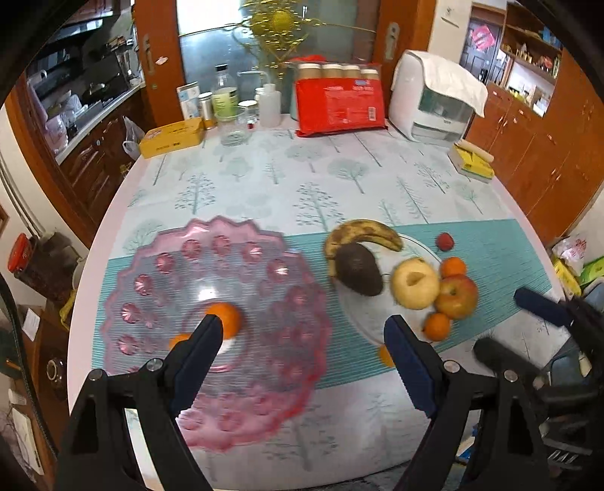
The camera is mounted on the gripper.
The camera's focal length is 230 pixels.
**Question:** which is deeper pixel (110, 335) or pixel (430, 116)
Tell me briefly.
**Answer:** Between pixel (110, 335) and pixel (430, 116), the more distant from the lens is pixel (430, 116).

**Question:** What distance separates pixel (224, 198) from the camera? Tell me briefly.
**Answer:** The camera sees pixel (224, 198) at a depth of 41.5 centimeters.

**Question:** Say whether pixel (242, 274) sits closer to the lens than pixel (282, 176) does. Yes or no?
**Answer:** Yes.

**Question:** For the log: distance between pixel (154, 300) and pixel (110, 335)? Tell me briefly.
**Answer:** Going straight from pixel (154, 300) to pixel (110, 335) covers 8.3 centimeters.

